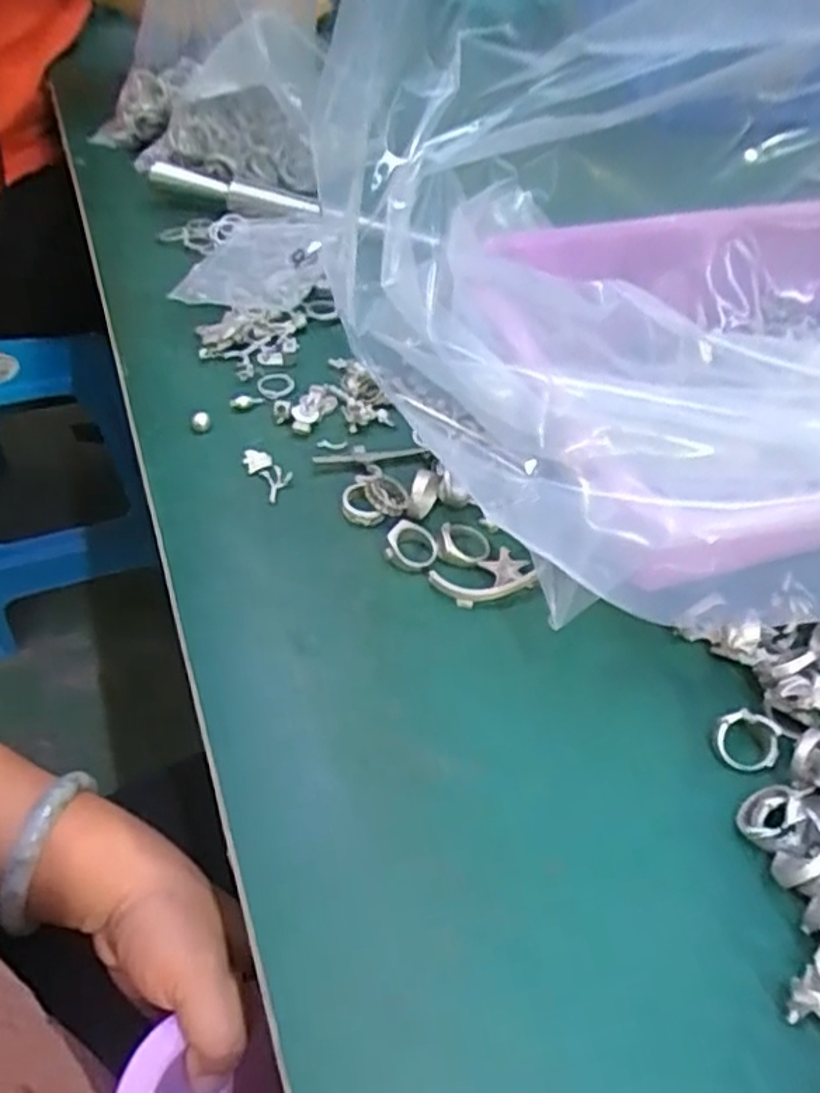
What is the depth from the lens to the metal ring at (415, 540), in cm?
37.7
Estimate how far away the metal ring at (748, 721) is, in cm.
32.4
